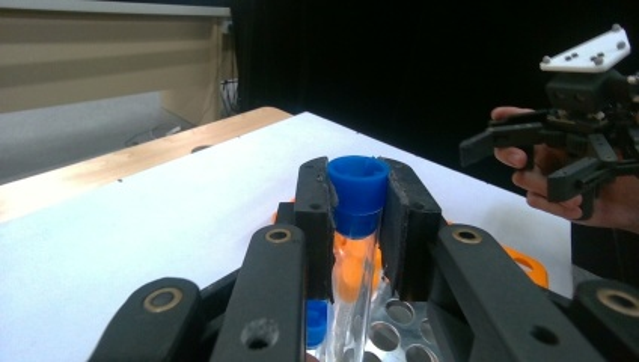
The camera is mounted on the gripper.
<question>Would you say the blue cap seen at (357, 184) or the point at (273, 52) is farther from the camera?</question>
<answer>the point at (273, 52)</answer>
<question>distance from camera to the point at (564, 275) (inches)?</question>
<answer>14.5 in</answer>
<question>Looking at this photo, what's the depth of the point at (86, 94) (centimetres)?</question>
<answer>144.3 cm</answer>
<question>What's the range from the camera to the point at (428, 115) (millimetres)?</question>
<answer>1166 mm</answer>
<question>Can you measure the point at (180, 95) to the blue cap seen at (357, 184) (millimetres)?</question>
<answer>2170 mm</answer>
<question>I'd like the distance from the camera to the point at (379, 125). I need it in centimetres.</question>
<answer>130.6 cm</answer>
